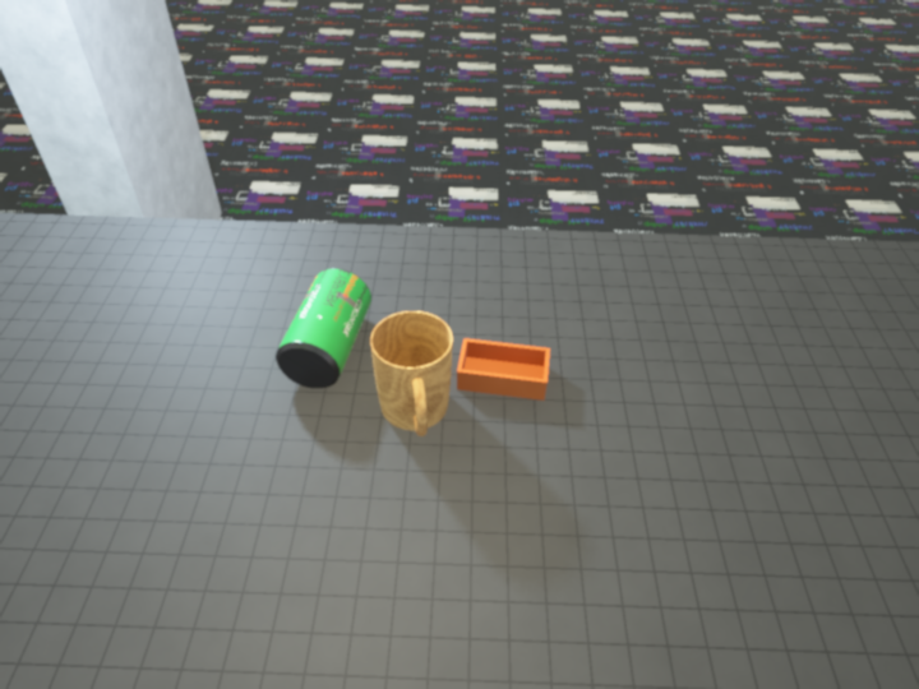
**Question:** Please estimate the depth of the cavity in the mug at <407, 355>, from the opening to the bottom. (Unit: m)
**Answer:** 0.09 metres

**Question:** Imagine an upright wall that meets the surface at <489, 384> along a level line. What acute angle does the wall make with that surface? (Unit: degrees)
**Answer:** 0°

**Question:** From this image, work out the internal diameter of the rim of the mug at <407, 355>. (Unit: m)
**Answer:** 0.07 metres

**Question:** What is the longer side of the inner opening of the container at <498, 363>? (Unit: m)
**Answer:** 0.08 metres

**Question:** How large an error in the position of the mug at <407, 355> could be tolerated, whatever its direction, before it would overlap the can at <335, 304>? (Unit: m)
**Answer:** 0.04 metres

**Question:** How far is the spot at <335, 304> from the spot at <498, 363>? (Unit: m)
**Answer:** 0.18 metres

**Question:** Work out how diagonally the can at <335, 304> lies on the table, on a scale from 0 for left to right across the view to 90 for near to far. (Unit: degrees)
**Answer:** 79°

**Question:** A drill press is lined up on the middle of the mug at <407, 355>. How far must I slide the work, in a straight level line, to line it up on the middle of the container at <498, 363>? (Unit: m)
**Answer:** 0.10 metres

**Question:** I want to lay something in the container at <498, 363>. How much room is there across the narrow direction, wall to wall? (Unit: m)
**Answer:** 0.04 metres

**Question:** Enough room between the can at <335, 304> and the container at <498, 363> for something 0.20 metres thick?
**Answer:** No

